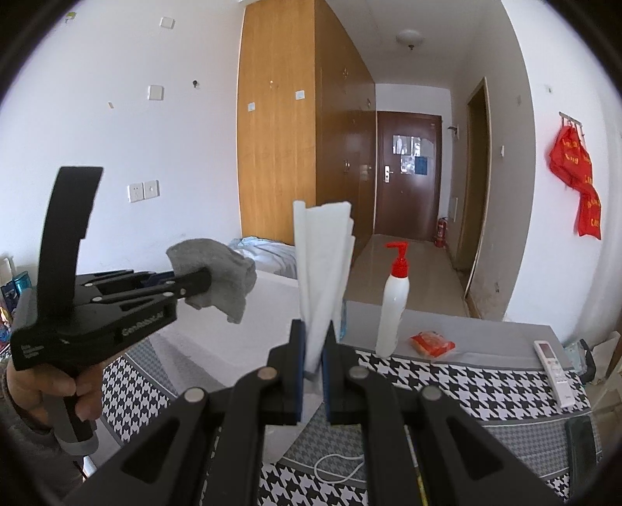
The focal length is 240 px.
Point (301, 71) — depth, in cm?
I'd estimate 110.2 centimeters.
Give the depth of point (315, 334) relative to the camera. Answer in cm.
About 10.3 centimeters.
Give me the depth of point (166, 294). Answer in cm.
Close to 13.3 centimeters.
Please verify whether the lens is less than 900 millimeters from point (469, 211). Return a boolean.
false
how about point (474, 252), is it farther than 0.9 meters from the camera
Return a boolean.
true
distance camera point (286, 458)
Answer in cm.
Somewhere near 21.6 centimeters.
